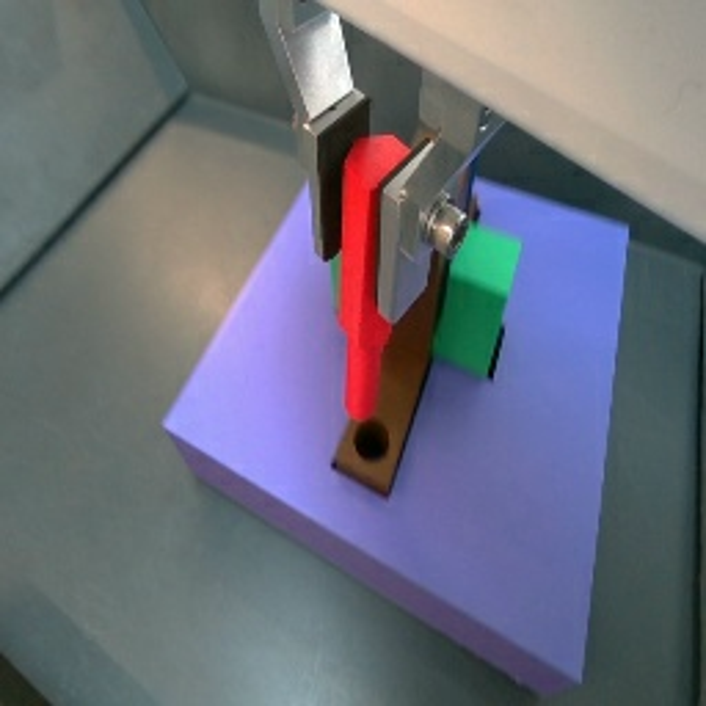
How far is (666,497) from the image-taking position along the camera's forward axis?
0.882 feet

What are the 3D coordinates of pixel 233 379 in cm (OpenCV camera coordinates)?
(-6.8, 1.2, 26.1)

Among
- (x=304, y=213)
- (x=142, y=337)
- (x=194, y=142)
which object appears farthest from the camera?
(x=194, y=142)

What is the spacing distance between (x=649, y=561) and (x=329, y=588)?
190mm

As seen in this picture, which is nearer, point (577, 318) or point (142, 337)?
point (577, 318)

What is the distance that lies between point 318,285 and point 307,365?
0.162ft

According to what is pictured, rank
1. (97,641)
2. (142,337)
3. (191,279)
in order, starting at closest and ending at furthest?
(97,641), (142,337), (191,279)

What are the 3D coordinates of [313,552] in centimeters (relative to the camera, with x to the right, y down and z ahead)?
(-2.0, 9.3, 26.5)

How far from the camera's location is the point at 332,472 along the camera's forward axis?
9.08 inches

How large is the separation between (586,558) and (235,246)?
31.8 cm

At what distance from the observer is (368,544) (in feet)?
0.698

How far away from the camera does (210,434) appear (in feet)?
0.803

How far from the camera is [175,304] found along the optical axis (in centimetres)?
36.2

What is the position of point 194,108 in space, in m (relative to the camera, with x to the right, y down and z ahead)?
(-0.174, -0.211, 0.494)

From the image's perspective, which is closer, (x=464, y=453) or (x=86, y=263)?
(x=464, y=453)

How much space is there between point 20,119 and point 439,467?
44.6 centimetres

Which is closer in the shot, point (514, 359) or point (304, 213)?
point (514, 359)

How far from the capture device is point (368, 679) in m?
0.234

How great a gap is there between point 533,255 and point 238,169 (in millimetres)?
293

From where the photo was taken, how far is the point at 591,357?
25.4cm

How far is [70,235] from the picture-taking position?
40.8 centimetres

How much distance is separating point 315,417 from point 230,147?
0.996 feet

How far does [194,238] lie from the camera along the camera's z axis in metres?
0.397
